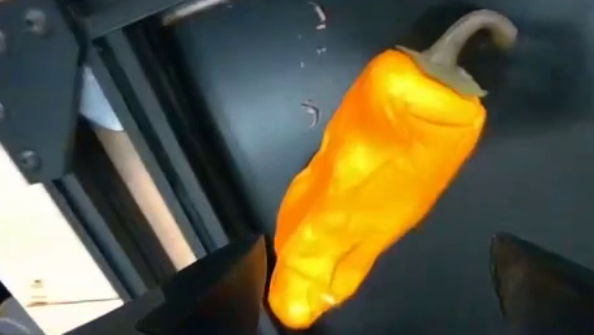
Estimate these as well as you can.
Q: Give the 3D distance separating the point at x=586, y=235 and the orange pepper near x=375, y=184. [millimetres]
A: 78 mm.
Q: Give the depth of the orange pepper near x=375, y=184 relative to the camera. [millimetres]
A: 111 mm.
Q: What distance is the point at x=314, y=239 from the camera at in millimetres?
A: 127 mm.
